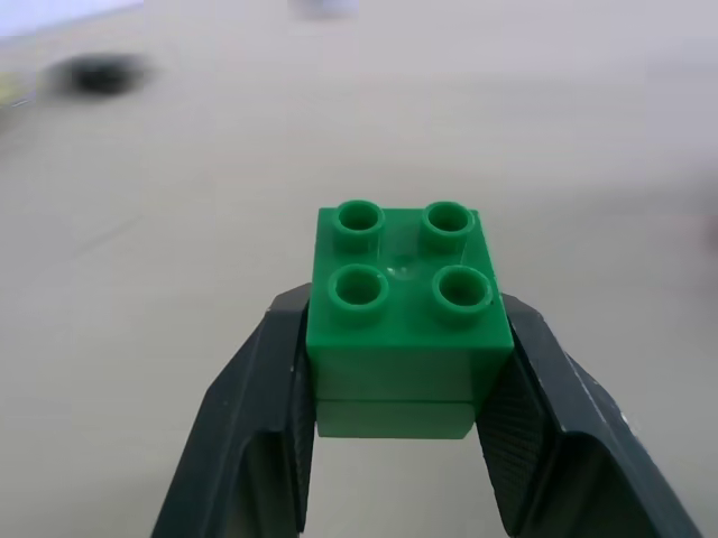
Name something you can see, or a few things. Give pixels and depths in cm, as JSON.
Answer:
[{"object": "green cube", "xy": [404, 304], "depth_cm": 7.2}]

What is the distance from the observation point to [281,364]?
0.213ft

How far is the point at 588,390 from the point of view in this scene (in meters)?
0.062

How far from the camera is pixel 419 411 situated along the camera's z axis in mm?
83

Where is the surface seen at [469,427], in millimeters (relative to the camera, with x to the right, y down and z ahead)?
(22, 31, 88)

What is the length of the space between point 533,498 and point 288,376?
40mm

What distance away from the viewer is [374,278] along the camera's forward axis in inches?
2.84

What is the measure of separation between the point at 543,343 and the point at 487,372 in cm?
1.0

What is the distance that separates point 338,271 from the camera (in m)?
0.072

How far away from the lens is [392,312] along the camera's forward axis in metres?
0.071

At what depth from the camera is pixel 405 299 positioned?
73 millimetres

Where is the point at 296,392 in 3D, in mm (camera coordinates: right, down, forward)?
(-9, 18, 64)

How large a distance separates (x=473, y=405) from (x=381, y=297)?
0.098 ft

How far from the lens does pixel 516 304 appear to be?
0.271 feet

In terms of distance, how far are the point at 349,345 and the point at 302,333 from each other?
1.0 cm
